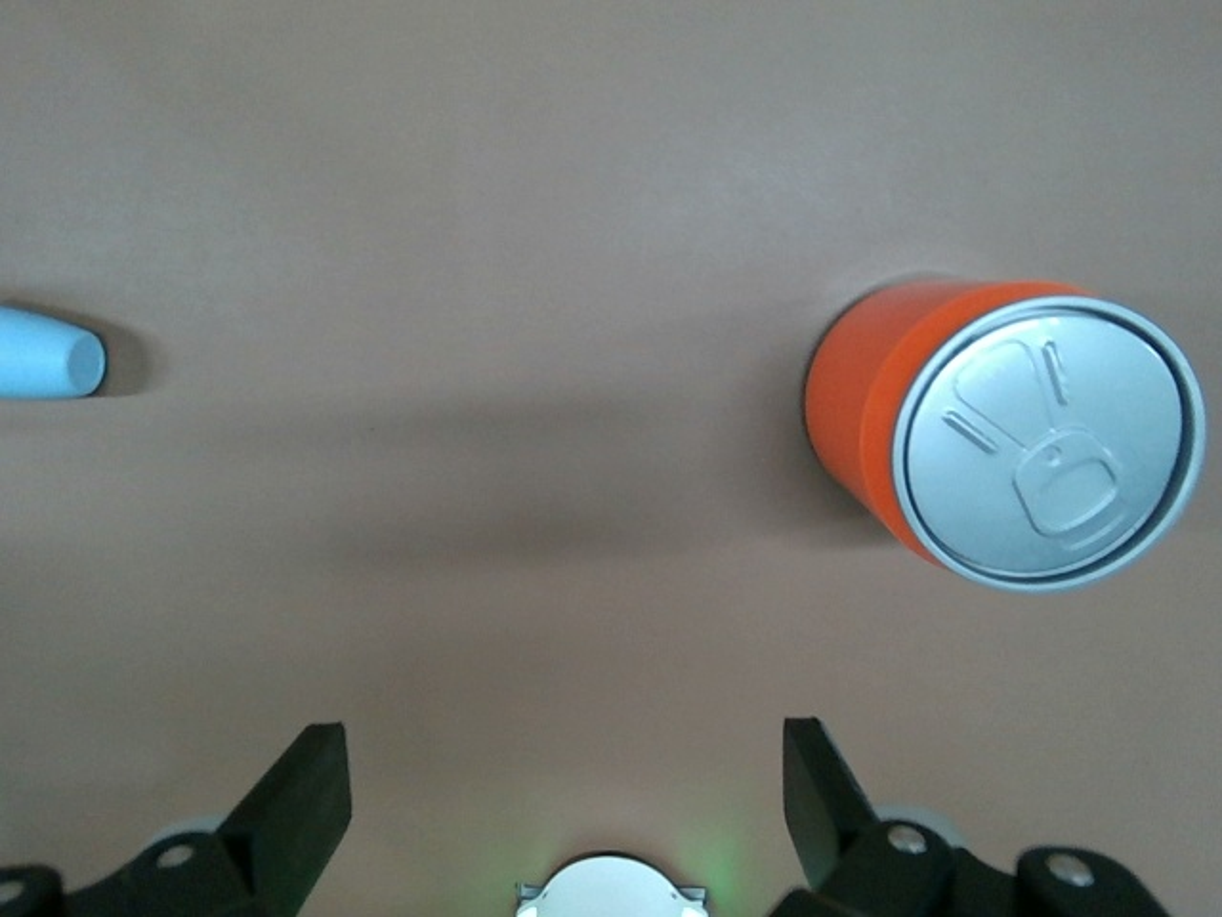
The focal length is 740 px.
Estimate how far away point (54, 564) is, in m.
0.67
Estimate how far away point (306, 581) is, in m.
0.67
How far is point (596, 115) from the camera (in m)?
0.56
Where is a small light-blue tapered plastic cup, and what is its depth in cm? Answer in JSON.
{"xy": [52, 358], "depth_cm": 56.8}
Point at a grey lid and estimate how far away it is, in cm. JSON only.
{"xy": [1051, 434], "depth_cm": 39.9}
